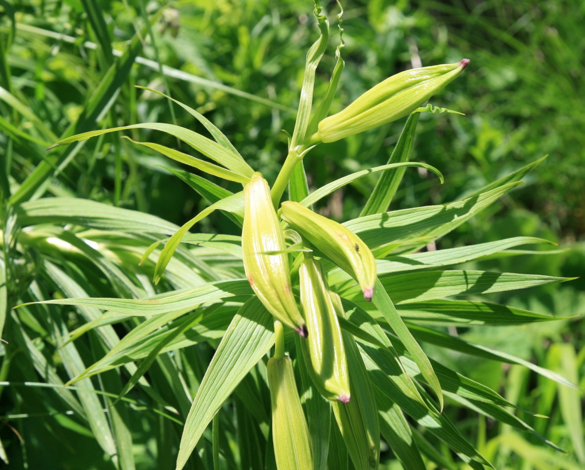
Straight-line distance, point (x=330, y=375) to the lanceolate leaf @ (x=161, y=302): 0.08 meters.
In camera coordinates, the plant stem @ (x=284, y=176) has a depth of 0.31 meters.
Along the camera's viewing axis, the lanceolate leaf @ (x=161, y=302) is 0.31 meters out.
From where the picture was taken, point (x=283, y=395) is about 0.29 meters away.
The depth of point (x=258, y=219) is 0.28 meters.
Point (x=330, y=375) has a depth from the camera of 0.27 meters.
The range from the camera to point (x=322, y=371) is 0.27 meters.
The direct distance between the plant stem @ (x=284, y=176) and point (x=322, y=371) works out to 0.08 meters.
